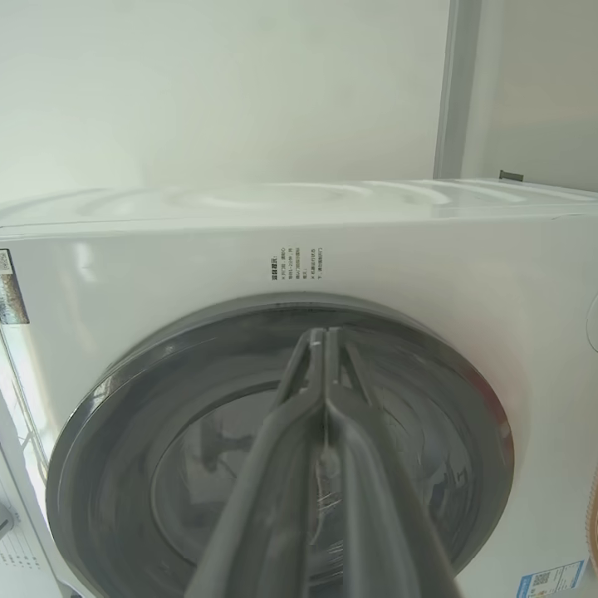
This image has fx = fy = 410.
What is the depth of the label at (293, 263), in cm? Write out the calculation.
Real span ≈ 4.8 cm
Edge pixels: (269, 264), (323, 262)
Span in pixels = √((323 − 269)² + (264 − 262)²) = 54 px
Distance from the camera = focal length × real span ÷ span in pixels = 410 × 4.8 ÷ 54 = 36.4 cm
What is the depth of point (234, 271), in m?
0.367
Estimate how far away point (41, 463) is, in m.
0.429
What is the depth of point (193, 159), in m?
0.848
